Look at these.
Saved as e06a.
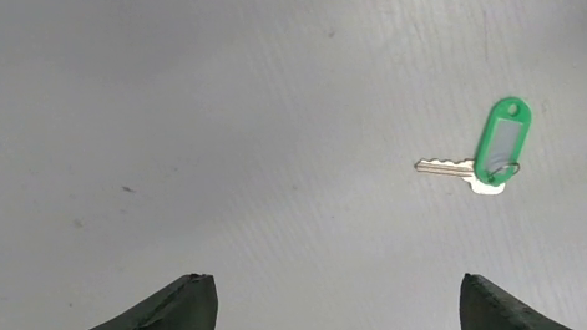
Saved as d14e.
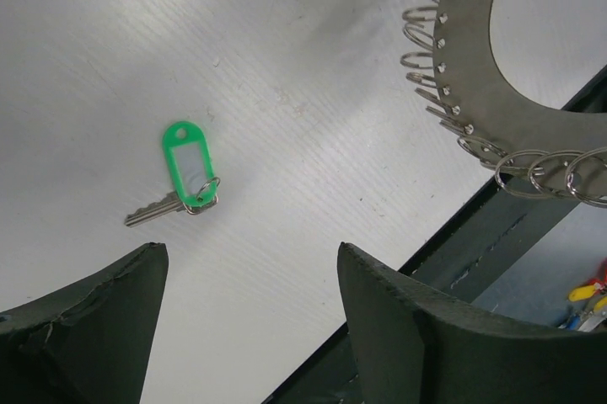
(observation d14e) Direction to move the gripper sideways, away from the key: right.
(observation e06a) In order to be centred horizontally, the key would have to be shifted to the left.
